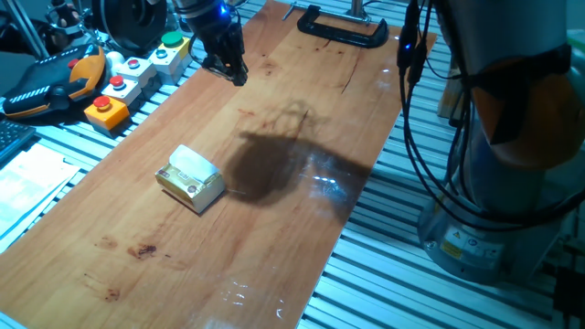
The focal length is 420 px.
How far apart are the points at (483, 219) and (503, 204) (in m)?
0.039
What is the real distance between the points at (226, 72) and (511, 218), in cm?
54.7
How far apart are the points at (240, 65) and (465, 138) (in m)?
0.440
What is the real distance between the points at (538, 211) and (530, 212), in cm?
1.7
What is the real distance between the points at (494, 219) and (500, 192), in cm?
4.5
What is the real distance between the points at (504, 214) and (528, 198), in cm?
4.4
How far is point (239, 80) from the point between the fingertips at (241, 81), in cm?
2.0
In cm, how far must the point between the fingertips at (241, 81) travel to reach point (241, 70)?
2.5
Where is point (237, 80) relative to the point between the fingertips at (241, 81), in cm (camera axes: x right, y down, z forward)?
-0.6, 0.3, -2.5
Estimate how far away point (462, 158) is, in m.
0.697
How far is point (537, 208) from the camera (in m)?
0.655
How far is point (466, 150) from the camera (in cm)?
69.6
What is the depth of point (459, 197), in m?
0.689
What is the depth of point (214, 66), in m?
0.754
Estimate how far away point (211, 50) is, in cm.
75.2
